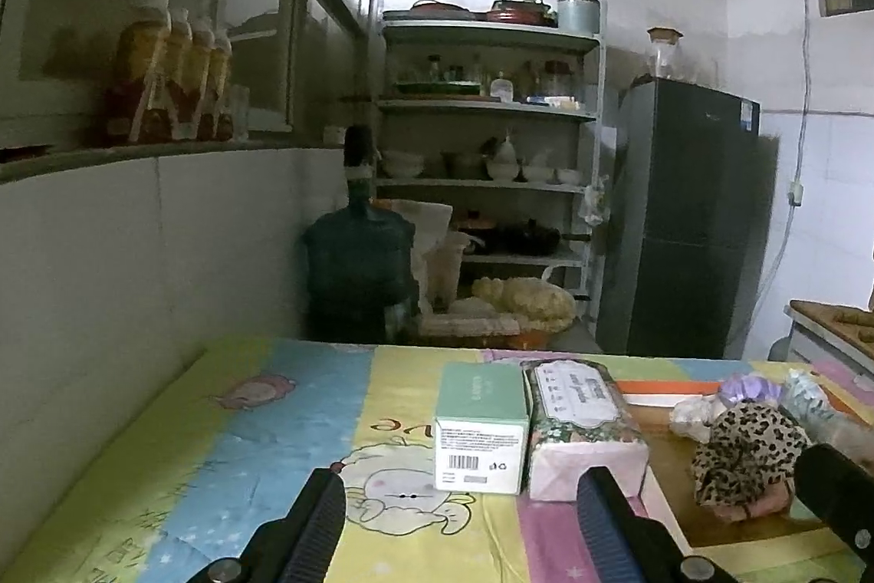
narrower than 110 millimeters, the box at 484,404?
yep
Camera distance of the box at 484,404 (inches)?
13.0 inches
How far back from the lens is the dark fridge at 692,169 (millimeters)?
1764 millimeters
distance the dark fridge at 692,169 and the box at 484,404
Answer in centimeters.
192.3 centimeters
